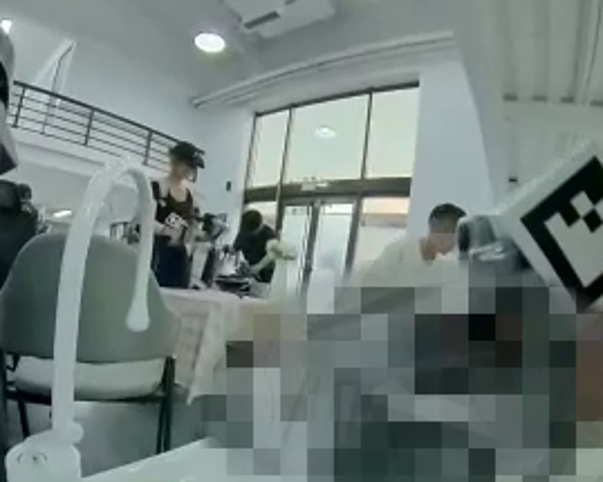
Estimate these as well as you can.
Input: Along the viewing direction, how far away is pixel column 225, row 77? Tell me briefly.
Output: 6.76 m or so.
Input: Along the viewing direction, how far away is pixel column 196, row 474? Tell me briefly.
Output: 0.32 m or so.
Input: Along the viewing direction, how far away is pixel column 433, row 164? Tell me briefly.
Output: 4.92 m or so.
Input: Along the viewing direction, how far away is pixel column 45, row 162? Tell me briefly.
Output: 4.76 m or so.
